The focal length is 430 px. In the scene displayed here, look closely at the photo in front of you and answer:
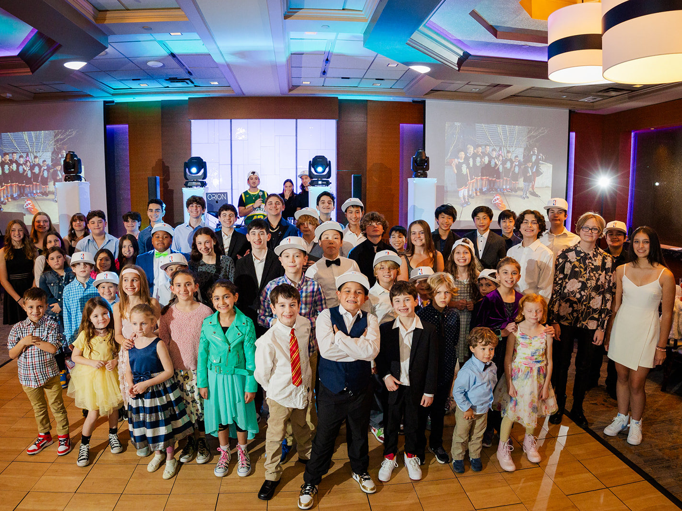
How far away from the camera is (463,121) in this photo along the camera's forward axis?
26.9 ft

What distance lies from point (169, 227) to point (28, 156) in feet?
20.7

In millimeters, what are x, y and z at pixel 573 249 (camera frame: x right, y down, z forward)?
(1767, -49, 3308)

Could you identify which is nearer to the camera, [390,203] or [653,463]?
[653,463]

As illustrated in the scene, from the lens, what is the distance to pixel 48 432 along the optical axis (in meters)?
3.01

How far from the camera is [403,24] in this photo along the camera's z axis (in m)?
4.41

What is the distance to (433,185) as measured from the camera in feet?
23.6

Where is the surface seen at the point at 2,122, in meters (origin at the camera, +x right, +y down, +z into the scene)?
(-6.26, -2.46, 7.95)

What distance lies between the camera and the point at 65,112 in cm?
792

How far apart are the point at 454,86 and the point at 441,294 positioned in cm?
543

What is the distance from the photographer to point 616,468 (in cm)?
283

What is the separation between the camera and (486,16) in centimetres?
478

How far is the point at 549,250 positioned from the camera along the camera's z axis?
140 inches

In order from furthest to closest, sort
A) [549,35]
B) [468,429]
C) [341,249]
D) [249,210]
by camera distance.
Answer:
[249,210], [341,249], [468,429], [549,35]

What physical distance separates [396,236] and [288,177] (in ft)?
16.2

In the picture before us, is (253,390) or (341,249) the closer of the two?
(253,390)

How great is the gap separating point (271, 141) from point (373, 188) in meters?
2.12

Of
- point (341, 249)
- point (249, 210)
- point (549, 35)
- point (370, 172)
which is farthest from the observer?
point (370, 172)

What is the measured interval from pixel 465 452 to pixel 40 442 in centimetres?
288

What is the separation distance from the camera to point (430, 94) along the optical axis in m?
7.79

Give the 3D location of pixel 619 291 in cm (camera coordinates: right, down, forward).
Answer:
(204, 27, 319)

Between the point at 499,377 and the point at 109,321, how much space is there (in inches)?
105

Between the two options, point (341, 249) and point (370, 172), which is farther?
point (370, 172)
